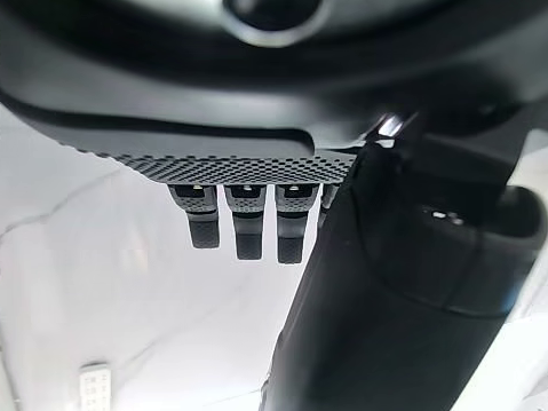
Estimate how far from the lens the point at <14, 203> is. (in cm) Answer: 60.6 cm
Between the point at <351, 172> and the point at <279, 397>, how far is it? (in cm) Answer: 4.8 cm
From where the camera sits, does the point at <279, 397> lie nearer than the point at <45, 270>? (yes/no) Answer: yes
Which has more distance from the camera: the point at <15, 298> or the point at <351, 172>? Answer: the point at <15, 298>
